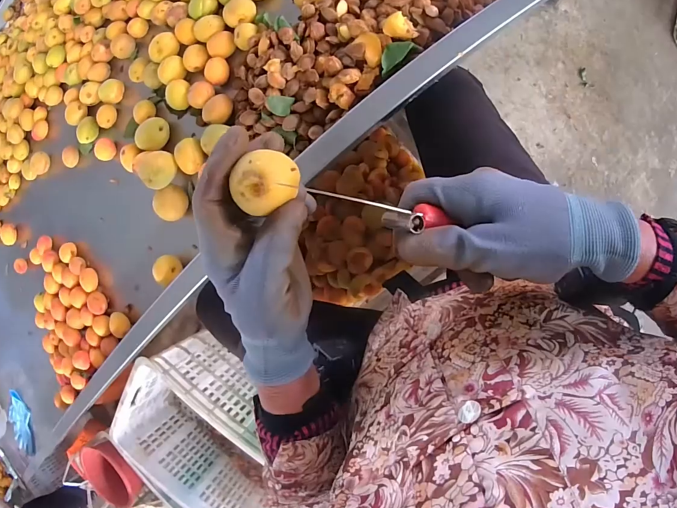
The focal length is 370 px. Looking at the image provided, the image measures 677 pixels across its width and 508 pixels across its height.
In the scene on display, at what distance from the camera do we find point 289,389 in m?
0.265

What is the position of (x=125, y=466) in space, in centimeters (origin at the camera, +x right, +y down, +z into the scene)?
(-59.0, 57.9, 76.6)

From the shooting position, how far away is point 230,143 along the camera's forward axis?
0.684 feet

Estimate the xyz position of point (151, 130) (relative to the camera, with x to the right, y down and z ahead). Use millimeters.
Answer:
(-243, -158, 416)

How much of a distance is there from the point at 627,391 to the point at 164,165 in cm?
46.4

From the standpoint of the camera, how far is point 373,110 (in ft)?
1.090

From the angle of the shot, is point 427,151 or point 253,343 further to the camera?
point 427,151

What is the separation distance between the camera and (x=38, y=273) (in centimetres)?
58.0

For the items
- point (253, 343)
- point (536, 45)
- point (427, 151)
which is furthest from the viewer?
point (536, 45)

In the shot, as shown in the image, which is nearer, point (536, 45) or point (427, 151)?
point (427, 151)

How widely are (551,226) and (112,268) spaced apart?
58.5 cm

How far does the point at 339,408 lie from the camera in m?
0.302

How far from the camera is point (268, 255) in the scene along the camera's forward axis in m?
0.209

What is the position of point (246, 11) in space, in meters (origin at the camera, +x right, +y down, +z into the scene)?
(-0.117, -0.298, 0.376)

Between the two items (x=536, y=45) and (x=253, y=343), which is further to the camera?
(x=536, y=45)

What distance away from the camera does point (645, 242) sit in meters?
0.162

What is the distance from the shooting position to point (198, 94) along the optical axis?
1.322 feet

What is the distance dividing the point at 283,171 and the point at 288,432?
197 millimetres

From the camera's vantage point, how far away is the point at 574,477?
115mm

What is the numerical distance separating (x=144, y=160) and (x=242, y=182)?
0.941ft

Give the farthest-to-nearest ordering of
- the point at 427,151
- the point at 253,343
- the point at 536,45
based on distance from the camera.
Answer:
1. the point at 536,45
2. the point at 427,151
3. the point at 253,343

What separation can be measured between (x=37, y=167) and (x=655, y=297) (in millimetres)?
846

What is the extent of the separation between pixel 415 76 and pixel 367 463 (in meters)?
0.328
